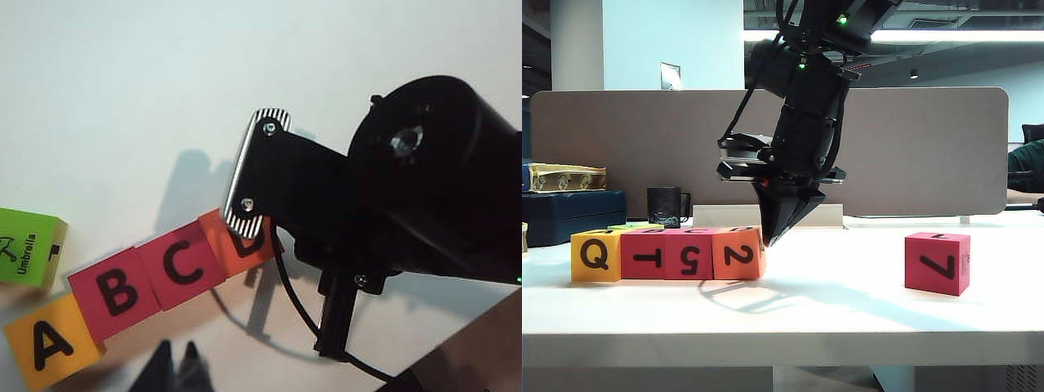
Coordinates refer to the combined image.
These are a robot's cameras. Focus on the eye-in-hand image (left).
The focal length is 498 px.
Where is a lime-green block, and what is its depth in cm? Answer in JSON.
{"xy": [17, 246], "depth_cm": 35.6}
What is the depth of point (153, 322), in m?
0.40
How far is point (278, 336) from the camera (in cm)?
41.3
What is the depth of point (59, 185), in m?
0.42
